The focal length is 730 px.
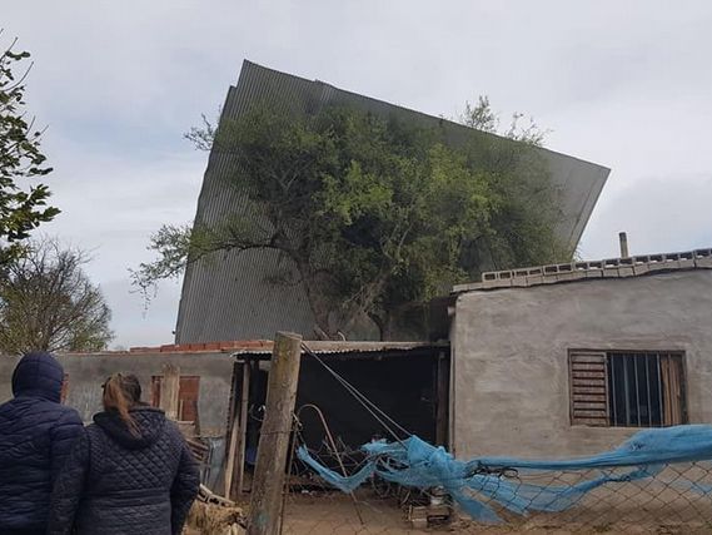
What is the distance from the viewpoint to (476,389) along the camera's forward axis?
9.18 m

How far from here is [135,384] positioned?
3.07 meters

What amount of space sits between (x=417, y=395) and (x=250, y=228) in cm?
707

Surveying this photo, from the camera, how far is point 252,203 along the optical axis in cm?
1919

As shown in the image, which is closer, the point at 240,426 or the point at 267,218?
the point at 240,426

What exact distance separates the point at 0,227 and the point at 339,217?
10517mm

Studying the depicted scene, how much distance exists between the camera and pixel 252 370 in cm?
1217

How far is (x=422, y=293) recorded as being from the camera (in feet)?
58.4

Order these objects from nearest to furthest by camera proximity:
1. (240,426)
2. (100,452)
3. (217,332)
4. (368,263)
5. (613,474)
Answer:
(100,452) < (613,474) < (240,426) < (368,263) < (217,332)

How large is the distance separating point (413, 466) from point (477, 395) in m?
4.36

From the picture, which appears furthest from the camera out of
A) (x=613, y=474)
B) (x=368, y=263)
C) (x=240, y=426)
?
(x=368, y=263)

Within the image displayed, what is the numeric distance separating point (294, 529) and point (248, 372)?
3.28 metres

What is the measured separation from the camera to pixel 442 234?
17243 mm

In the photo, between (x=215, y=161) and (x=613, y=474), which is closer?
(x=613, y=474)

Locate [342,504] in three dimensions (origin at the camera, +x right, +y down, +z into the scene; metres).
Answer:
(-0.20, 3.53, 10.87)

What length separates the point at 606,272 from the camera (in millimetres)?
8981

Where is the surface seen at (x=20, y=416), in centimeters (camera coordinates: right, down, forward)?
(-140, 62, 310)

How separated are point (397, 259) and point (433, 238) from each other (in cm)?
101

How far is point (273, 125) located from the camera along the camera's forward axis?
17846 mm

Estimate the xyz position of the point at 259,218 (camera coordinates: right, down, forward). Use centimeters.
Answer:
(-253, -129, 1921)

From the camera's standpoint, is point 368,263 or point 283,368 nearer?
point 283,368

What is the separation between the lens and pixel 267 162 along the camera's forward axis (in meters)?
18.0

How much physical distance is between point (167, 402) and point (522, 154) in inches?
537
